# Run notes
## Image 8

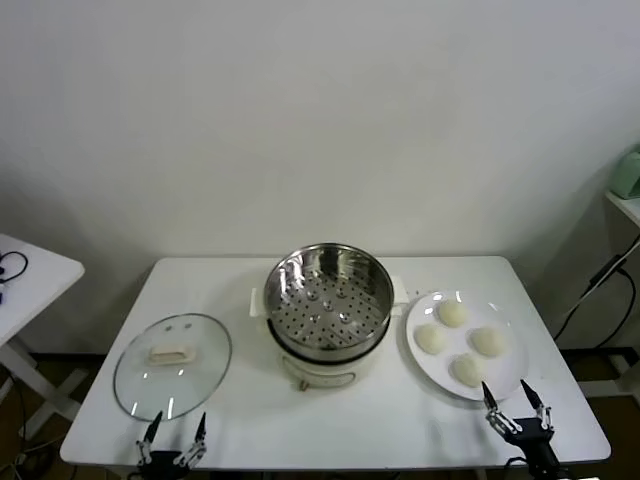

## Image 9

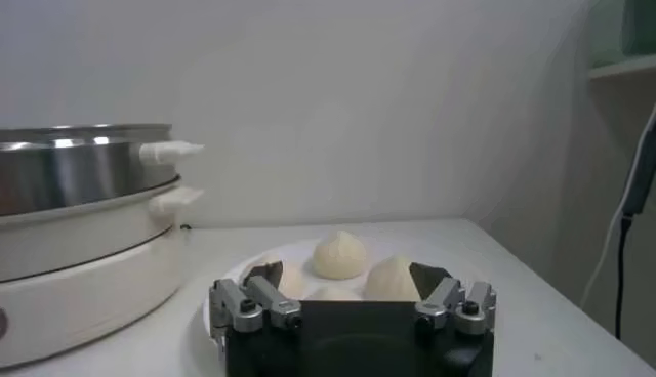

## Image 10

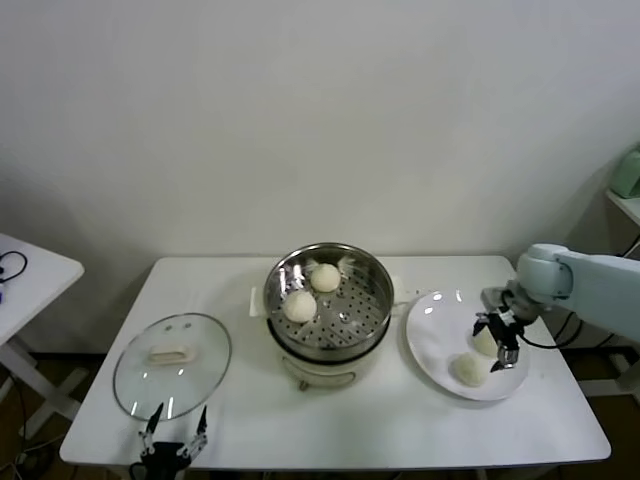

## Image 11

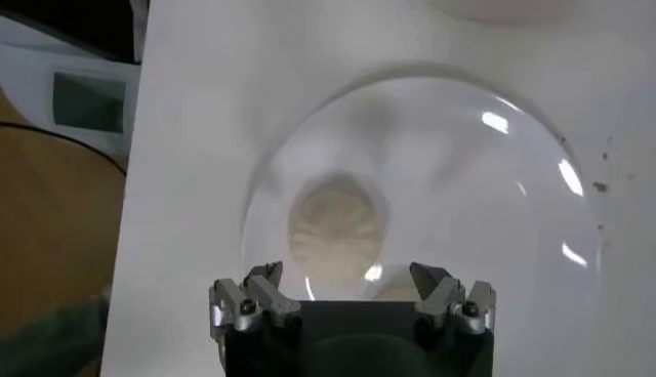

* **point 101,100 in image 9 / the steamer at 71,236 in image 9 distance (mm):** 465
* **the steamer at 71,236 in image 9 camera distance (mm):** 309
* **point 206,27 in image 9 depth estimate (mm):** 640
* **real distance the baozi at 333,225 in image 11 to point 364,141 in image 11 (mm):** 82
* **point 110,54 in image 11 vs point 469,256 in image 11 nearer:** point 469,256 in image 11
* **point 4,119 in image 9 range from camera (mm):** 671
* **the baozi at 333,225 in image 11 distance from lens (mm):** 277
